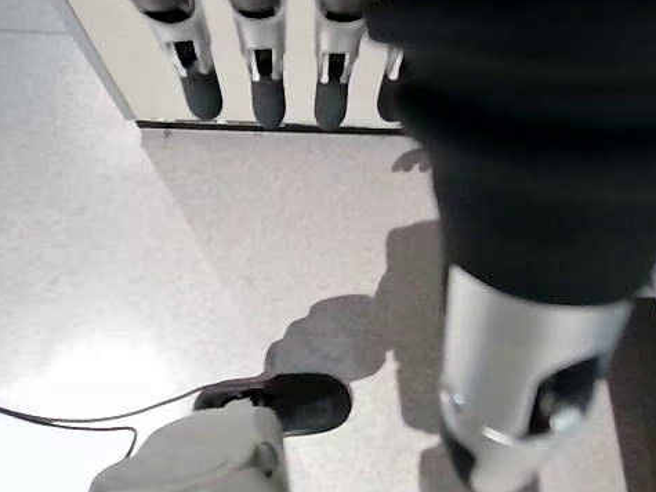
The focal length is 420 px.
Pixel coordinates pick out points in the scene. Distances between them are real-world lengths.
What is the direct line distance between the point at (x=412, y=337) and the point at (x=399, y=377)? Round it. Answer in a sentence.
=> The distance separating the point at (x=412, y=337) and the point at (x=399, y=377) is roughly 5 centimetres.
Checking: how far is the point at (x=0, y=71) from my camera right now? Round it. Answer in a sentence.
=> The estimated depth of the point at (x=0, y=71) from the camera is 62 centimetres.
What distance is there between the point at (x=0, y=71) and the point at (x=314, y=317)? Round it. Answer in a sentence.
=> The Euclidean distance from the point at (x=0, y=71) to the point at (x=314, y=317) measures 60 centimetres.
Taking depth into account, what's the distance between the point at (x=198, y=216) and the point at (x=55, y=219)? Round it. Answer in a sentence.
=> The real-world distance between the point at (x=198, y=216) and the point at (x=55, y=219) is approximately 19 centimetres.
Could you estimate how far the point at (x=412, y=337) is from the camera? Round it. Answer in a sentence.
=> The picture puts the point at (x=412, y=337) at a depth of 57 centimetres.
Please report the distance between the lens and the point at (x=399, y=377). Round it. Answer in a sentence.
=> The depth of the point at (x=399, y=377) is 55 centimetres.
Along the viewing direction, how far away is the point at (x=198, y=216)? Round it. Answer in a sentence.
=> In camera coordinates, the point at (x=198, y=216) has a depth of 59 centimetres.
